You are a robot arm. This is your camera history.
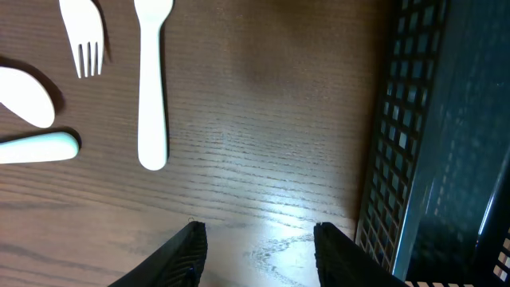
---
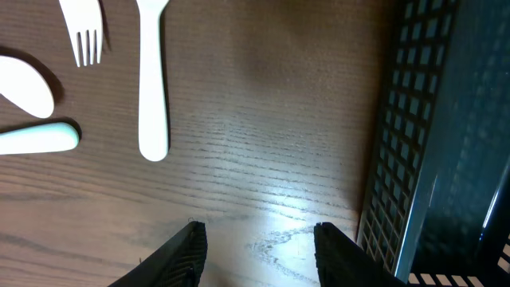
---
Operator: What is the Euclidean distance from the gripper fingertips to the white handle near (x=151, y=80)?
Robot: 13.8 cm
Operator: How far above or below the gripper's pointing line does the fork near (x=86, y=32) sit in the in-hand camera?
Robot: Up 6.4 cm
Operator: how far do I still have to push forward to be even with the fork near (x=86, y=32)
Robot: 11.9 cm
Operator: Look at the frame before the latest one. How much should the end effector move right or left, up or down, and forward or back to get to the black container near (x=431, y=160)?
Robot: Right 7.6 cm, up 1.7 cm and forward 2.6 cm
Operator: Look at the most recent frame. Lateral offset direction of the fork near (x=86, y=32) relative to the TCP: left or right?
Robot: Left
